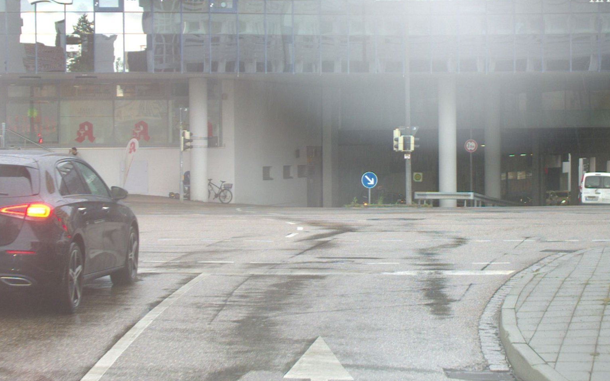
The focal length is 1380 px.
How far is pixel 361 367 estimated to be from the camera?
982 centimetres

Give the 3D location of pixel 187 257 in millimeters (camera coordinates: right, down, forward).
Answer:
(-1598, 894, 18599)

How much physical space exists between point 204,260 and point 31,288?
6.08 meters

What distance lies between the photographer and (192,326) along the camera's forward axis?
11.6 meters

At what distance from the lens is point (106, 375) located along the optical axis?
907 cm

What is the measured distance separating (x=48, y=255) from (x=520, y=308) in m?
4.30

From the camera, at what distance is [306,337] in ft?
36.6

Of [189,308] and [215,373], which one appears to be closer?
[215,373]

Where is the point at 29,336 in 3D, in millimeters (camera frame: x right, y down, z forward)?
(-2262, 1188, 11260)

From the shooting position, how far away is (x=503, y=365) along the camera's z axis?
10.1 m

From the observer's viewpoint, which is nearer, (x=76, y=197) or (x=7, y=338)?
(x=7, y=338)

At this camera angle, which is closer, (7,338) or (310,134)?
(7,338)

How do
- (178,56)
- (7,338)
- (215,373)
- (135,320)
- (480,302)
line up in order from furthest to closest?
1. (178,56)
2. (480,302)
3. (135,320)
4. (7,338)
5. (215,373)

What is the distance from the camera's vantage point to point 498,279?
15304 millimetres

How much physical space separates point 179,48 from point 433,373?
4859 cm

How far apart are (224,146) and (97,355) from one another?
5320cm

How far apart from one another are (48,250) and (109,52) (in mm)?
45957

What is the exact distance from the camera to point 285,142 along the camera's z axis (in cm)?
6745

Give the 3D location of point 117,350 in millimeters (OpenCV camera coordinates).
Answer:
(-1381, 1172, 10140)

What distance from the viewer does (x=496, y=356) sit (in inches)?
414

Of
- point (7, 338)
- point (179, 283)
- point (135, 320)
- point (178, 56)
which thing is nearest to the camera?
point (7, 338)

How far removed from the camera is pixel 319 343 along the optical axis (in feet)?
34.6

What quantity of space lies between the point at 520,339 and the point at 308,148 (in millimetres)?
59182
